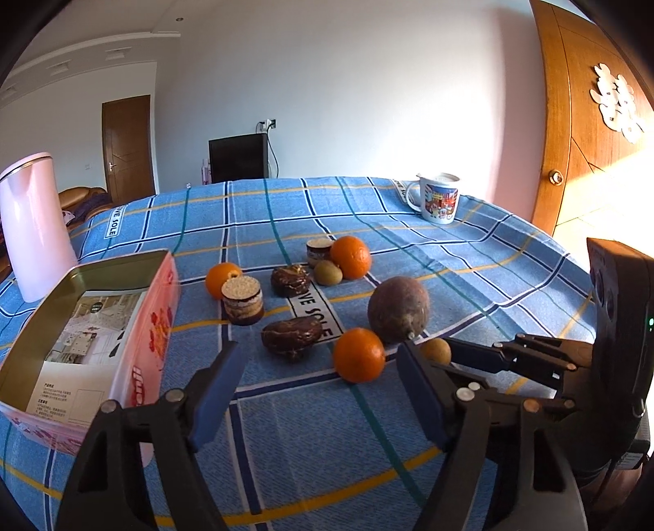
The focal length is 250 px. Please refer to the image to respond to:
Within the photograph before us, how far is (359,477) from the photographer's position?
0.319 ft

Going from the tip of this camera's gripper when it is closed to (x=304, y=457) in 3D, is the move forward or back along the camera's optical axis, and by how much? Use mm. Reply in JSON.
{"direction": "back", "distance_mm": 24}

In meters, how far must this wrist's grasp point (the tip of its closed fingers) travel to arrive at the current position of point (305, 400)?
0.041

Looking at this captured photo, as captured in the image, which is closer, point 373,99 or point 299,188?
point 299,188

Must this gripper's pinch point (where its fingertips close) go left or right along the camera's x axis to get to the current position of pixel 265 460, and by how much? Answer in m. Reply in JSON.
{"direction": "left", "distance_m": 0.029}

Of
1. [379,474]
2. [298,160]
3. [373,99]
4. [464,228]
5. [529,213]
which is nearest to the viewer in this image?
[379,474]

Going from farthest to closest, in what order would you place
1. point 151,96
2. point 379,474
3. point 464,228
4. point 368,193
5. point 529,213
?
1. point 151,96
2. point 529,213
3. point 368,193
4. point 464,228
5. point 379,474

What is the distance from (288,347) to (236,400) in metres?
0.049

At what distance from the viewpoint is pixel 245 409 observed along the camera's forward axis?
13.1 centimetres

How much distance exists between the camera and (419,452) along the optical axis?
0.108m

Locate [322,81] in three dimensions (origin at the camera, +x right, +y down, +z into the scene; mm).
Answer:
(15, -1213, 1180)

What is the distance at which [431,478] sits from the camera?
0.301 ft

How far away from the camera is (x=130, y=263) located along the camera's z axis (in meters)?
0.212

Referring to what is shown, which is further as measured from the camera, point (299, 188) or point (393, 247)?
point (299, 188)

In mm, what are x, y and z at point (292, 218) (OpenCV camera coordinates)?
(-48, -108, 429)

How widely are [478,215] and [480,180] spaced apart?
73.5 centimetres

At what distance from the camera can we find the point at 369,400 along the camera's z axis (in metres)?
0.142

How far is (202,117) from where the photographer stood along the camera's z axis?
2023mm

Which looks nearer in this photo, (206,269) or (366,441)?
(366,441)

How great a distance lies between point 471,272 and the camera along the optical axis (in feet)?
0.955

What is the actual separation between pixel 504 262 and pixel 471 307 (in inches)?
7.54

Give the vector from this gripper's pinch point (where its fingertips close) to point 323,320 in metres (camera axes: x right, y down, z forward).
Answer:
(0.003, 0.000, 0.076)

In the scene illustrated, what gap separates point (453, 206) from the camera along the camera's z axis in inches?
17.57

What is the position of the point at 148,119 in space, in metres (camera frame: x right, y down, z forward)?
(-2.851, -2.661, 2.780)

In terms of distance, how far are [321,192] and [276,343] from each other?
38.4 centimetres

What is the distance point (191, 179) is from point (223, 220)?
111.09 inches

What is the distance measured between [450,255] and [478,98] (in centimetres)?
106.0
